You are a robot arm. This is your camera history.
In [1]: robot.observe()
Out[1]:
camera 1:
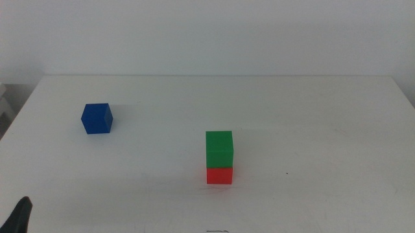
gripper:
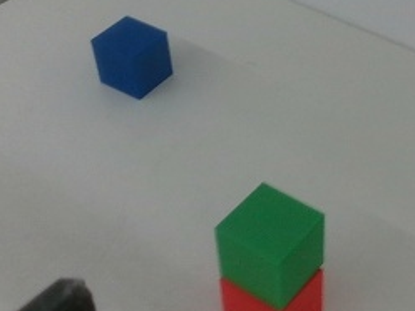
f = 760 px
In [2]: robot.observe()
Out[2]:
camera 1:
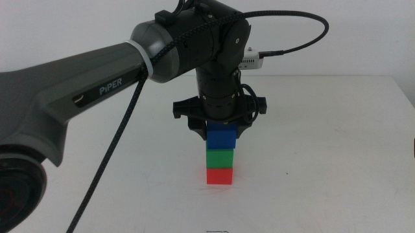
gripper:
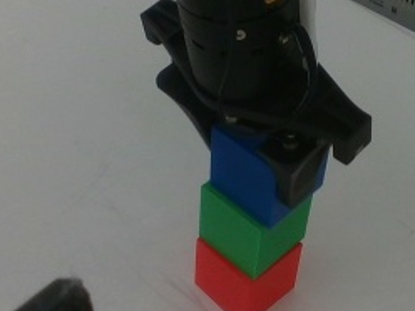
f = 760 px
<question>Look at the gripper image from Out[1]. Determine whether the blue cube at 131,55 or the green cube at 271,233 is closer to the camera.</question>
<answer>green cube</answer>
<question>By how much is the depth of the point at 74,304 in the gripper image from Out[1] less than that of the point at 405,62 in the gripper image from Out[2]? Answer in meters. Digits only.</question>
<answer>0.618</answer>
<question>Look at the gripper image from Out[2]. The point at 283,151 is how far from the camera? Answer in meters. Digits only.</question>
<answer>0.384</answer>
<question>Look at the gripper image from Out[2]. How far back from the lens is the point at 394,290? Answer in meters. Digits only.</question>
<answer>0.549</answer>
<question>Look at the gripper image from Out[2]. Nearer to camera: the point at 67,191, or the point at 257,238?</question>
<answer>point at 257,238</answer>
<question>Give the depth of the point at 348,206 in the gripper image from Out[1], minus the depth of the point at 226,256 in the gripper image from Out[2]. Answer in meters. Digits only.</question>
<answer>0.127</answer>
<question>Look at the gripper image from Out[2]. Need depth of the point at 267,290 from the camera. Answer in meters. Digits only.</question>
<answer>0.506</answer>
